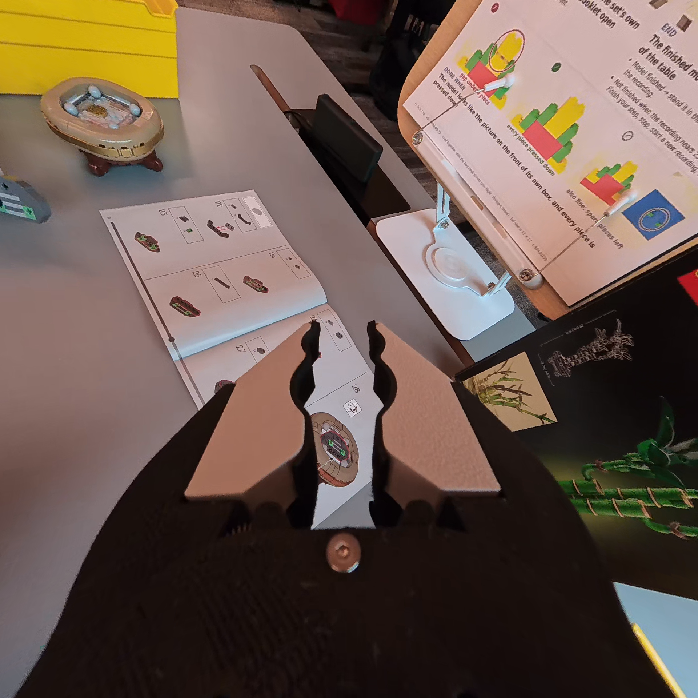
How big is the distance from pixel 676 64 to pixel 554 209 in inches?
4.20

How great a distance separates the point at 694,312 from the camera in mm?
169

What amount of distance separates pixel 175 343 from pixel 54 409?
0.098m

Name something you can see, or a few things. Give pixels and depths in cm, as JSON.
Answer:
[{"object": "box", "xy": [604, 434], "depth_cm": 21.3}, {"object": "white stand", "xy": [458, 273], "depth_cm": 44.9}]

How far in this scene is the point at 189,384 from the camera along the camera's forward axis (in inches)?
10.66

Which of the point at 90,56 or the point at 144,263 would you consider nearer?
the point at 144,263

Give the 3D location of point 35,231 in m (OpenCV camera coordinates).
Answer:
(-0.304, -0.114, 0.284)

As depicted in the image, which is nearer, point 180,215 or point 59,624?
point 59,624

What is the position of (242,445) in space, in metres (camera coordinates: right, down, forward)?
(-0.027, 0.024, 0.074)

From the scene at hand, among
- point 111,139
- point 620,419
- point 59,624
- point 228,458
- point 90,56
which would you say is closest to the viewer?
point 59,624

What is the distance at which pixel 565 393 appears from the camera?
235mm

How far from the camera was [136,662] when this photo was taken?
0.039 m

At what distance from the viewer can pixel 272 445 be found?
74 millimetres

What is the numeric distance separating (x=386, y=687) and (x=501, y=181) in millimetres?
357

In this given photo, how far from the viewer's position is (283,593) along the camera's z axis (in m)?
0.045

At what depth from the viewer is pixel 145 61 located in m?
0.368

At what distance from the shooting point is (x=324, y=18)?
2.366 m

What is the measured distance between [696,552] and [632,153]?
28.4cm
